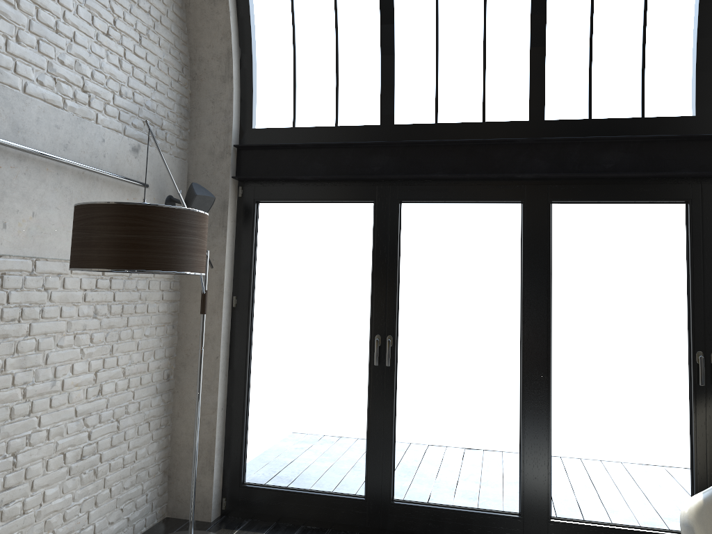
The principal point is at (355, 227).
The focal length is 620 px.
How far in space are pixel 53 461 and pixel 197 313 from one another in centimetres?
141

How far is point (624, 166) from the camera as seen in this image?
393 centimetres

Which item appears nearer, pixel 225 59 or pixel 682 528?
pixel 682 528

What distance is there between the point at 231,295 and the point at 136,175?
3.67 ft

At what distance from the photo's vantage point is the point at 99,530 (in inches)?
140

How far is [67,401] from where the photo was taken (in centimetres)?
329

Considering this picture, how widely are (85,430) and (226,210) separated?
1.70m

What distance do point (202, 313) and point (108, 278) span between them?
2.10 ft

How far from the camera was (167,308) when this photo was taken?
4261 mm

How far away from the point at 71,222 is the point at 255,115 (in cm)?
174

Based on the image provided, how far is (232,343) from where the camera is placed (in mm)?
4459

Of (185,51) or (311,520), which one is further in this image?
(185,51)

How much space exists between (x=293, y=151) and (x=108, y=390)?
1.99m

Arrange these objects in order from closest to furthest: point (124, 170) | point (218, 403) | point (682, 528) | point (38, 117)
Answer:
point (682, 528)
point (38, 117)
point (124, 170)
point (218, 403)

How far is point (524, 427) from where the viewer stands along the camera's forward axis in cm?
394

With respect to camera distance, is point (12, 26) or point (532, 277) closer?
point (12, 26)

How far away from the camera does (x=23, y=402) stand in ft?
9.81

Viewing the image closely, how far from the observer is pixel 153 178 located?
407 centimetres

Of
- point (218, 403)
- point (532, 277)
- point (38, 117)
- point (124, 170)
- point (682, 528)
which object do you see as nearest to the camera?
point (682, 528)

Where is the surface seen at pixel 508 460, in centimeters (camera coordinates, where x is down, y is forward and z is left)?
(229, 602, -149)

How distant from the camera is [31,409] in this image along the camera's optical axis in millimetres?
3038

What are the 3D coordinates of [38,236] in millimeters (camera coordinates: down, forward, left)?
(49, 3067, 1582)

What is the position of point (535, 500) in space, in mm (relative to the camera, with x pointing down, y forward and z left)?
(1724, 3882, -1130)
